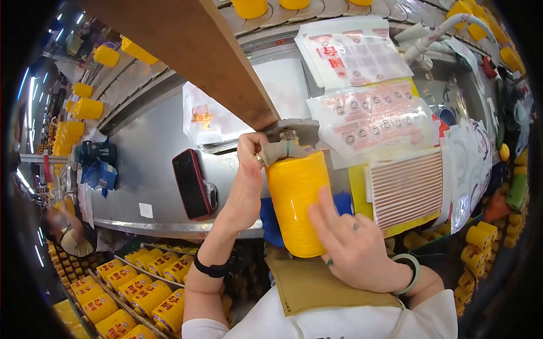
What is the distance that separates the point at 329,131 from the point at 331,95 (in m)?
0.078

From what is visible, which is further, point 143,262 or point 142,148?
point 143,262

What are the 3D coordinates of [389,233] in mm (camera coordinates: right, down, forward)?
(248, 155, 303)

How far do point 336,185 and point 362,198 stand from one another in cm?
6.4

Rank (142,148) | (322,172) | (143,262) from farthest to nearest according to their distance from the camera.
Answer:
(143,262)
(142,148)
(322,172)

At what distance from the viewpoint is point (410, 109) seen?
0.993ft

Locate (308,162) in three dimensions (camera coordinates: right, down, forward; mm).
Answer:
(40, -2, 217)

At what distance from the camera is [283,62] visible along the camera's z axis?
361 millimetres

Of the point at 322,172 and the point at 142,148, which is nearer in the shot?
the point at 322,172

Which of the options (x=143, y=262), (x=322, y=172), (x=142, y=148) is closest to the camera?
(x=322, y=172)

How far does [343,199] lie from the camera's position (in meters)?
0.347

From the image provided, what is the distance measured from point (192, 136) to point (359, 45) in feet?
1.561

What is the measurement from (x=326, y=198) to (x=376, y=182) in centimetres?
16.2

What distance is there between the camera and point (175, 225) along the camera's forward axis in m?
0.419

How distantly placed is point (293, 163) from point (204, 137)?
0.260 metres

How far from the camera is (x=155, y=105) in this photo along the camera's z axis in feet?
1.500

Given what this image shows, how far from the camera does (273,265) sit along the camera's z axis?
0.960 feet

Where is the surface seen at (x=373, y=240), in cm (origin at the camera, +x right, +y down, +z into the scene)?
(12.4, 9.9, 18.3)

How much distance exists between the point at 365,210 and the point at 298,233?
0.176m

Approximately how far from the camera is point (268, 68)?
1.194 feet

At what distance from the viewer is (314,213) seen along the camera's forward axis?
211 mm

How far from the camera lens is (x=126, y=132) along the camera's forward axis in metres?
0.475
